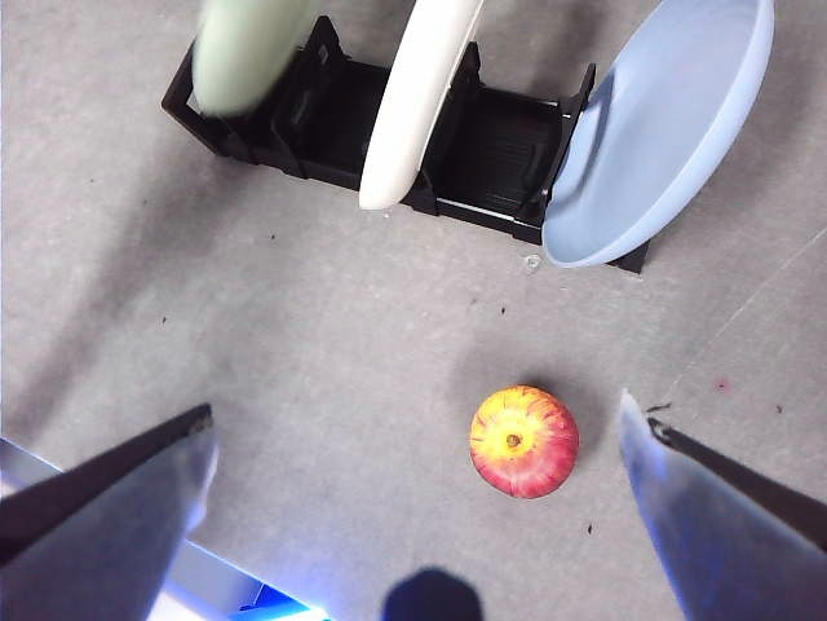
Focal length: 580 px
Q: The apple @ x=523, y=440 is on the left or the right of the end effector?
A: Right for the apple @ x=523, y=440.
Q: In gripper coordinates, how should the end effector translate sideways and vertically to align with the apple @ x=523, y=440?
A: It's 0.063 m right and 0.135 m down.
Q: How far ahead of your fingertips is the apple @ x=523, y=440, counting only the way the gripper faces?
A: 0.193 m from the fingertips.
